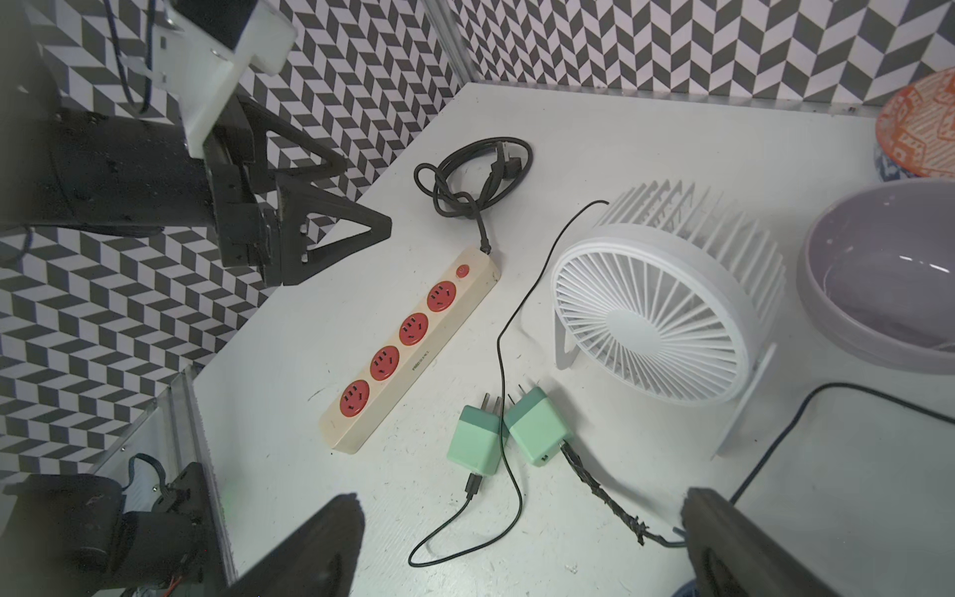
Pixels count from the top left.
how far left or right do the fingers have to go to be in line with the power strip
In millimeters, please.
99 mm left
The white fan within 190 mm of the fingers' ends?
Yes
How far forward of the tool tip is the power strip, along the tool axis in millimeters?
238 mm
